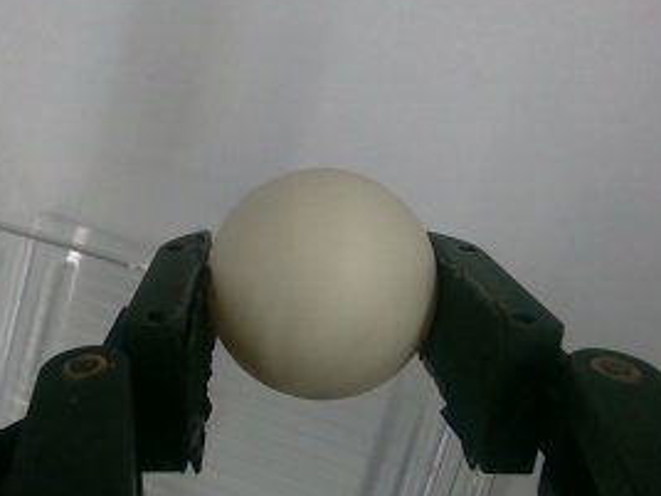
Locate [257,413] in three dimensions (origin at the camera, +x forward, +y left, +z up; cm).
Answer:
(29.4, 4.1, -9.1)

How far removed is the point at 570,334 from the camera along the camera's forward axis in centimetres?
28.1

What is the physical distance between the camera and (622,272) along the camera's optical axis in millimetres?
277

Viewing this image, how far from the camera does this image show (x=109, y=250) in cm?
29.8

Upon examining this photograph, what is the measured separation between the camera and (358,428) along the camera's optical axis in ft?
0.954

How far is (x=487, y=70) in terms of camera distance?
27.5cm

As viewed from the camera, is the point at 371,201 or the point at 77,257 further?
the point at 77,257

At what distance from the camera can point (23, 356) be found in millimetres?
308

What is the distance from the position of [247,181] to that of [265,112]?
0.125 ft

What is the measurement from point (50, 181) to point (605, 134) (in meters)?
0.299

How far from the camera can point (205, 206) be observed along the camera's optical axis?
0.292 metres

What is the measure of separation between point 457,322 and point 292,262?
0.081 ft

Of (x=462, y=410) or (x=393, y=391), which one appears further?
(x=393, y=391)

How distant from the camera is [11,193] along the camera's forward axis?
0.302 m

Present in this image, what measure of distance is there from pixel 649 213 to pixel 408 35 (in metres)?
0.145

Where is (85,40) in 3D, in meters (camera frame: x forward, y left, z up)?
(0.292, 0.141, 0.119)

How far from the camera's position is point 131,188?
11.62 inches

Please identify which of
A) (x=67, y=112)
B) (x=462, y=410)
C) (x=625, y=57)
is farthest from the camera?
(x=67, y=112)

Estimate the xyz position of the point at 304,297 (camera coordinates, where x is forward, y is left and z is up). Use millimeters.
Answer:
(74, 4, -7)

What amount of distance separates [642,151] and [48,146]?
31.6cm

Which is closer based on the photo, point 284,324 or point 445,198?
point 284,324

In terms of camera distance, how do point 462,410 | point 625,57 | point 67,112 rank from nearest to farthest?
point 462,410 → point 625,57 → point 67,112

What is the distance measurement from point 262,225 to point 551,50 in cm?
24.3
